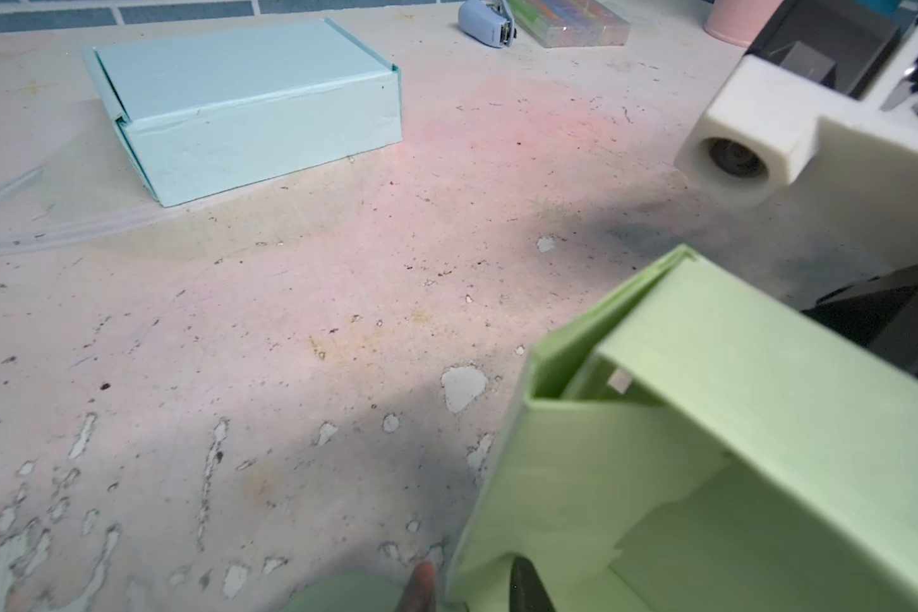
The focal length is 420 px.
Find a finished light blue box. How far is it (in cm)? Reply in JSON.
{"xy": [239, 106], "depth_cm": 22.5}
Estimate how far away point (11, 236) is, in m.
0.209
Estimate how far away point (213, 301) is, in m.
0.193
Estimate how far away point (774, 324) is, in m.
0.066
